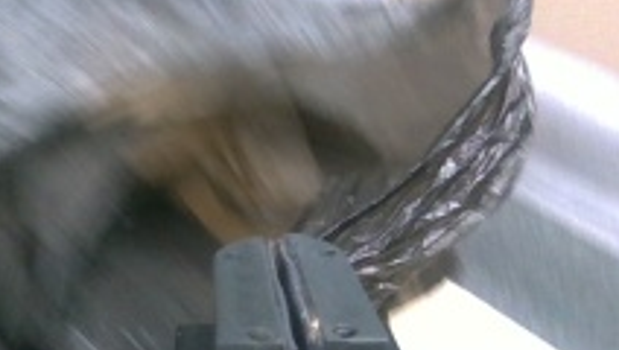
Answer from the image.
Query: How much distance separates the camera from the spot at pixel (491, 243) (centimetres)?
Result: 150.0
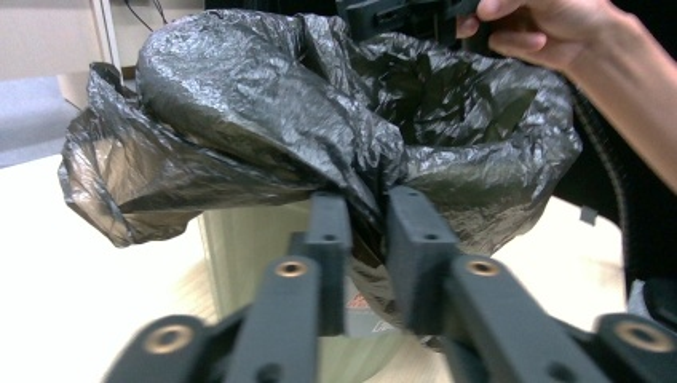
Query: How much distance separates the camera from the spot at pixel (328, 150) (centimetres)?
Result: 10.9
